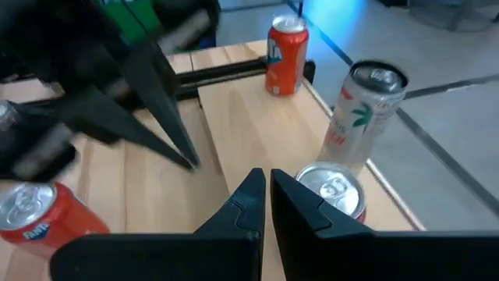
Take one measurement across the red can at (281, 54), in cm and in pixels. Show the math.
Actual size ≈ 6.0 cm
Edges: (268, 53), (305, 57)
Size in pixels = √((305 − 268)² + (57 − 53)²) = 37 px
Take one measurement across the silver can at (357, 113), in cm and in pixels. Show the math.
Actual size ≈ 5.3 cm
Edges: (336, 104), (385, 125)
Size in pixels = √((385 − 336)² + (125 − 104)²) = 53 px
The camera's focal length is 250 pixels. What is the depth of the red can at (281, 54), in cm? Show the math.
Depth = focal length × actual size ÷ size in pixels = 250 × 6.0 ÷ 37 = 40.5 cm
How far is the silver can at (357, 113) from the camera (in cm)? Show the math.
Depth = focal length × actual size ÷ size in pixels = 250 × 5.3 ÷ 53 = 25.0 cm
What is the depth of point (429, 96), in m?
1.783
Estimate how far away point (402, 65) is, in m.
2.054
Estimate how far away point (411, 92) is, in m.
1.815
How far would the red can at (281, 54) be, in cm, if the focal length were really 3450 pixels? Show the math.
Depth = focal length × actual size ÷ size in pixels = 3450 × 6.0 ÷ 37 = 559.5 cm
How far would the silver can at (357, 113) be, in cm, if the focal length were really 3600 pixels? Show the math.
Depth = focal length × actual size ÷ size in pixels = 3600 × 5.3 ÷ 53 = 360.0 cm
